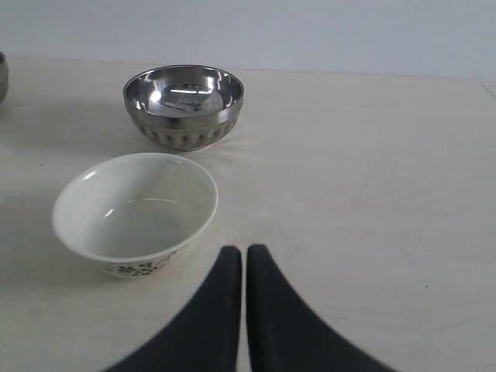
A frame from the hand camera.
Across, is the dimpled steel bowl at 184,105 bigger than 6 cm? True or false?
True
So how far away from us is the white bowl at 136,211 in this picture? Round it.
About 37 cm
